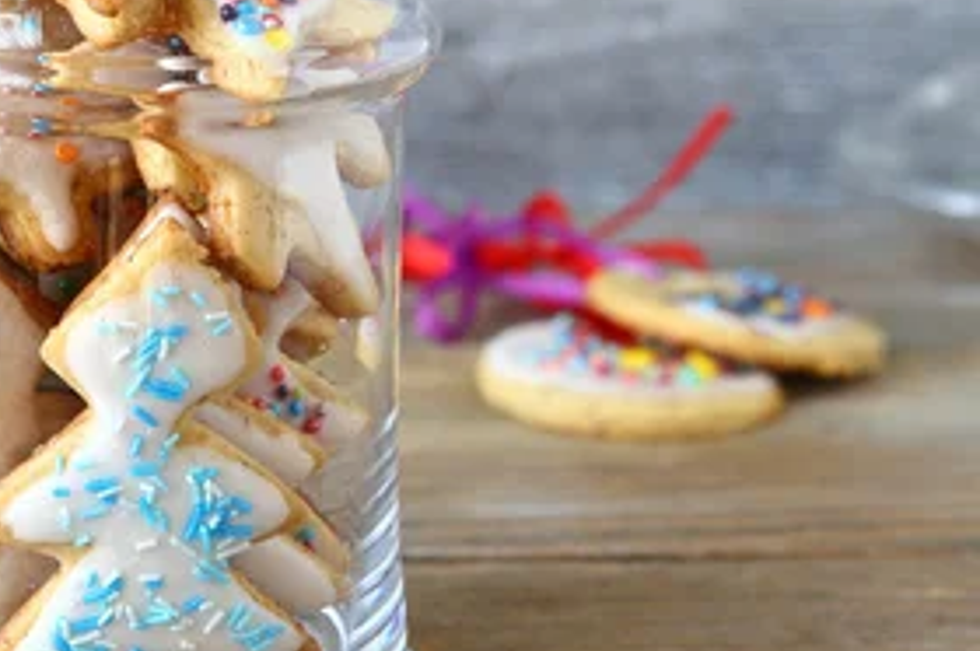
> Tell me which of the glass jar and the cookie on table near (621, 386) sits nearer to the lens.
glass jar
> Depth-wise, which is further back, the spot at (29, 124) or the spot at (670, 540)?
spot at (670, 540)
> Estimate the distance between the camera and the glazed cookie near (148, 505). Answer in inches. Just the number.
23.0
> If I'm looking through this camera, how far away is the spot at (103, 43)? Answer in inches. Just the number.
22.7
